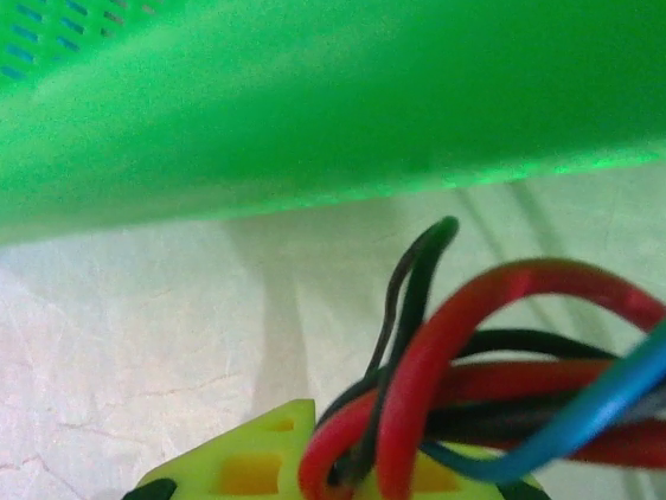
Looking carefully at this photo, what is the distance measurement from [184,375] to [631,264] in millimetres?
129

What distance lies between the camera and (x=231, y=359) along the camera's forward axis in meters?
0.14

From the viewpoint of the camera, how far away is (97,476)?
159 mm

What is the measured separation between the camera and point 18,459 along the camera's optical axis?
0.597ft

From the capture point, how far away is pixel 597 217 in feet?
0.34

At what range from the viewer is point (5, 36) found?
0.441ft

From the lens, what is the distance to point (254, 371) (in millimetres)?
138

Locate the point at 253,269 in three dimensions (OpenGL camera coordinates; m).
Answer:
(-0.025, -0.006, -0.147)

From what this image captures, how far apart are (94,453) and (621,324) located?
0.552 ft

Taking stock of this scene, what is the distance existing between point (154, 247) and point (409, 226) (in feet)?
0.33

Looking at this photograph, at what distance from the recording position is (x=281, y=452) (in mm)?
71

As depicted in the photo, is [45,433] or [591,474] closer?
[591,474]

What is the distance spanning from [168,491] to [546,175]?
0.332 ft

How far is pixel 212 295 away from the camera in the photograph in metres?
0.15

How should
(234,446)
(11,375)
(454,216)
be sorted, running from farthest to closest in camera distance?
(11,375) > (454,216) > (234,446)

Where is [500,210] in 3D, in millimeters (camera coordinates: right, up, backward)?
(41, 10, -114)

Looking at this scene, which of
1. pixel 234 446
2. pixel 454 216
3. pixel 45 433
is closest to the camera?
pixel 234 446

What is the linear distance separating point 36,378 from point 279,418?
15.8 cm

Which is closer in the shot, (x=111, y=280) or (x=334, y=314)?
(x=334, y=314)

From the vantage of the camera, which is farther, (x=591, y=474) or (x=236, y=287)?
(x=236, y=287)

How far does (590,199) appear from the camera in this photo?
0.10 meters

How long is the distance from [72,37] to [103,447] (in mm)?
139

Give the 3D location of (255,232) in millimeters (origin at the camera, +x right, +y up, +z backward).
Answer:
(-25, 6, -151)
